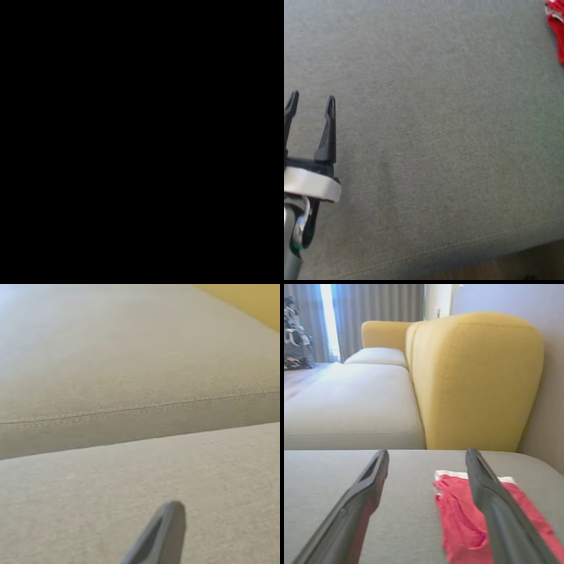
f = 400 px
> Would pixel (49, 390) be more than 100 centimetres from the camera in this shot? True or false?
False
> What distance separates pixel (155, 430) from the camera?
Around 52.5 centimetres
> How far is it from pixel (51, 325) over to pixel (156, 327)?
Around 17.6 centimetres
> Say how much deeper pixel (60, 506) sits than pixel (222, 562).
Around 7.1 centimetres
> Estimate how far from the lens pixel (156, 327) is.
Around 73.5 centimetres
